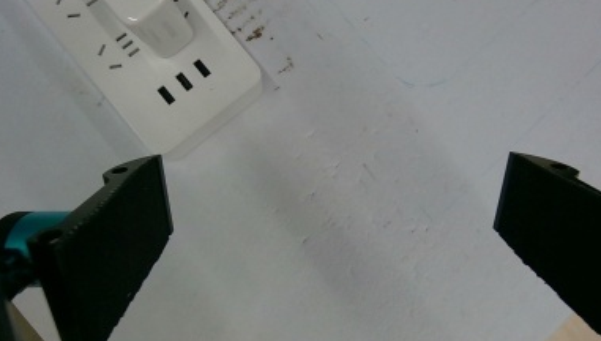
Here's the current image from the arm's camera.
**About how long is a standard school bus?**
Roughly 10 to 12 metres

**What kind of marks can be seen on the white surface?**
Scuffs, small nicks and brownish smudges

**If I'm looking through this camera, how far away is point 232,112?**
It's 23.1 cm away.

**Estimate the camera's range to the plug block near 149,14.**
Roughly 17.3 cm from the viewpoint.

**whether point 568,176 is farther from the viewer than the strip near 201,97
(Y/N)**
N

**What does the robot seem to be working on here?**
Possibly plugging in or unplugging a charger

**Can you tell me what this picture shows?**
A white power strip with USB ports and something white plugged into it sits on a scuffed white surface, with two black gripper jaws at the sides of the view.

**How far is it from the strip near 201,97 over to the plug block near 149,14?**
The distance is about 5.4 cm.

